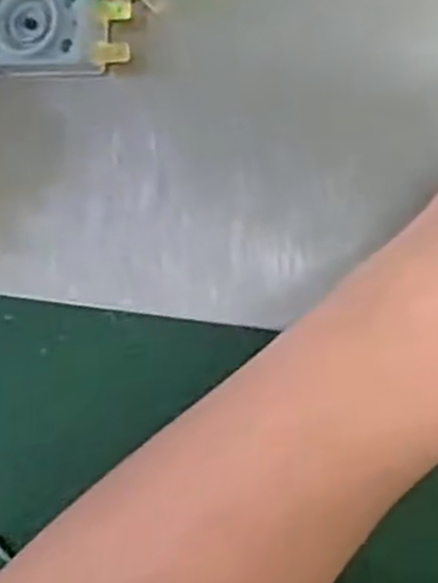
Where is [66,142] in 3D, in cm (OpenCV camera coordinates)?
(-5.3, -5.2, 28.5)

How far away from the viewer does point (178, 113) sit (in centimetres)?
27.4

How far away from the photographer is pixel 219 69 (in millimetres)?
268

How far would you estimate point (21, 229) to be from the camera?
0.297m

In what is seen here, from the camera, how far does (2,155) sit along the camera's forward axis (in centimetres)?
30.0

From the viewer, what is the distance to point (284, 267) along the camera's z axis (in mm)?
265

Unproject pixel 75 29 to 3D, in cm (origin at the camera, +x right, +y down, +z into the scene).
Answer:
(-4.7, -8.6, 26.3)

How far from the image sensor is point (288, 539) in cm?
22.1

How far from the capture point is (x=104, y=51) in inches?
10.45

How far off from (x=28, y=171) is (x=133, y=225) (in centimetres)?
4.6

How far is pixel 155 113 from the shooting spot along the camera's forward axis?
0.276m

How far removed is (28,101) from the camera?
290 mm

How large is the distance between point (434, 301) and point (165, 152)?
0.115 metres

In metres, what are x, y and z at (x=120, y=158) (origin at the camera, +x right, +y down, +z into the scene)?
(-0.034, -0.046, 0.280)
